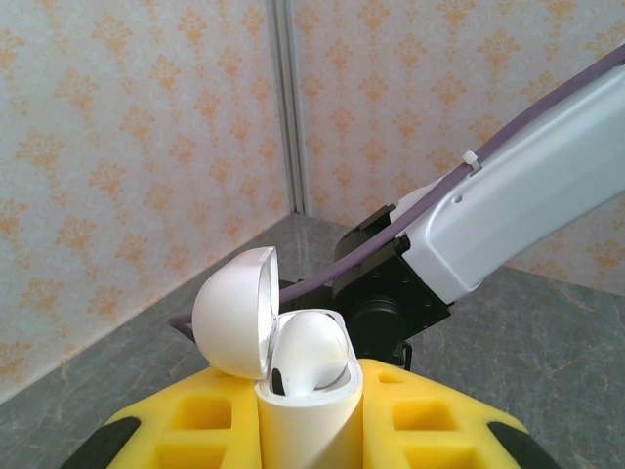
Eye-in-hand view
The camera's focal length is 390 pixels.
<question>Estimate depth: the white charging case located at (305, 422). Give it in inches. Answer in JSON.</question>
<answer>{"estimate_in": 2.6}</answer>
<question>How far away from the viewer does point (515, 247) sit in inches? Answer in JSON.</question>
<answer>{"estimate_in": 8.4}</answer>
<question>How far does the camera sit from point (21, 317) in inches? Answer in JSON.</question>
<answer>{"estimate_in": 20.4}</answer>
